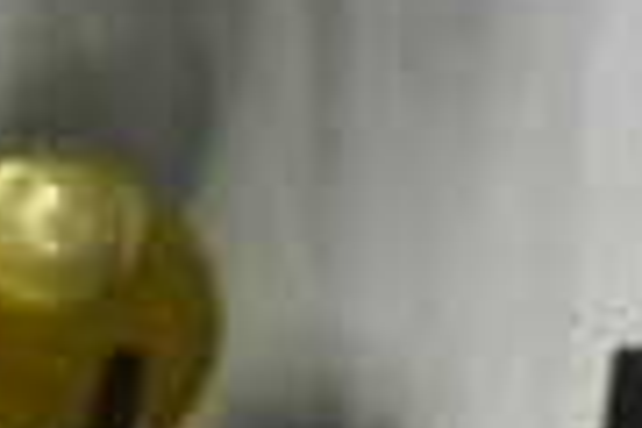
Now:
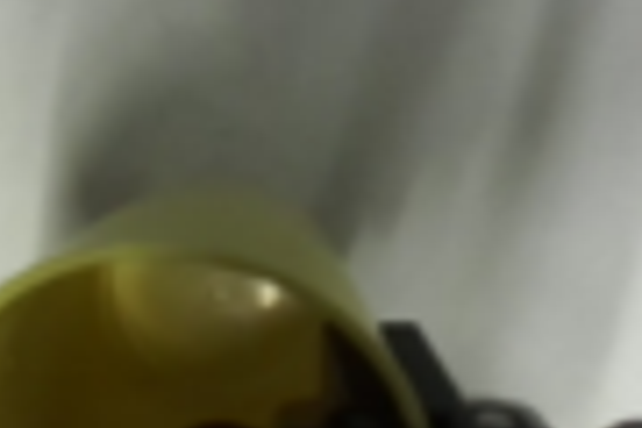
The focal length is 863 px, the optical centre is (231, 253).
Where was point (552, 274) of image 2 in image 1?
[377, 246]
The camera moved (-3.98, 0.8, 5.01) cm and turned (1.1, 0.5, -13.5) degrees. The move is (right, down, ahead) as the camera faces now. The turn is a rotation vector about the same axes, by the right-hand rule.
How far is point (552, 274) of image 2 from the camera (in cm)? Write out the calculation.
In image 1: (377, 246)
Lens distortion: small
With the camera's turn undone = (377, 246) rotated by (-1.1, -0.5, 13.5) degrees = (365, 296)
Disparity in x = 365 − 552 = -187 px
Pixels from centre = 365 − 231 = 134 px
Depth = (focal length × move right − pixels from centre × move ahead) ÷ disparity = (863 × (-3.98) − 134 × 5.01) ÷ (-187) = (-3434.74 − 671.34) ÷ (-187) = -4106.08 ÷ (-187) = 22.0 cm
